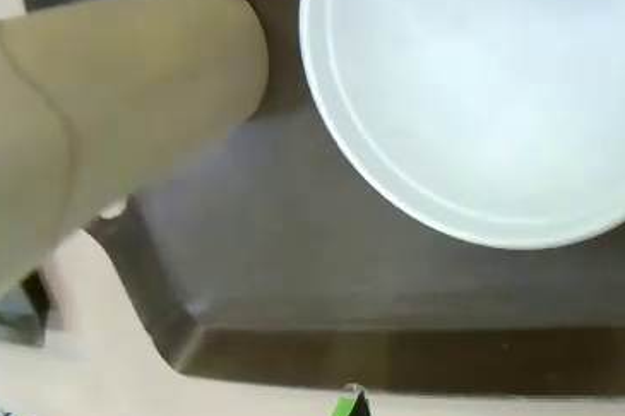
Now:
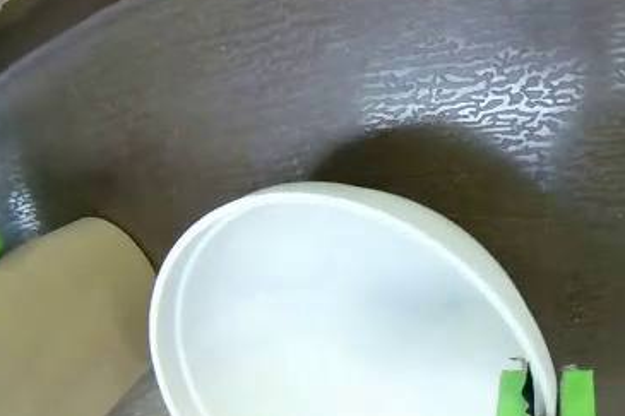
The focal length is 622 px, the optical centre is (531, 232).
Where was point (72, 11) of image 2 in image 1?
out of view
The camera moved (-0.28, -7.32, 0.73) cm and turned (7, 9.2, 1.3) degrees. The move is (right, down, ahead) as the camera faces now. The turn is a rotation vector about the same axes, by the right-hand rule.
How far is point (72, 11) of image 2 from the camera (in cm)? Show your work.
Same point in image 1: out of view, so can't triangulate
Depth ~ 16.6 cm
